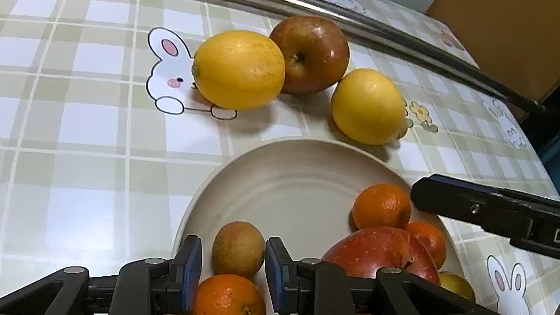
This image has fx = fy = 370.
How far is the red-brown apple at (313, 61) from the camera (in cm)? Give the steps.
Real span: about 5.8 cm
Endpoints: (303, 16), (320, 91)
Span in pixels = sqrt((320 - 303)^2 + (91 - 16)^2) = 77 px
Depth = focal length * real span / span in pixels = 370 * 5.8 / 77 = 27.9 cm
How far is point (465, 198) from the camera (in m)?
0.156
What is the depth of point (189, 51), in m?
0.284
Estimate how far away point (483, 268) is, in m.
0.256
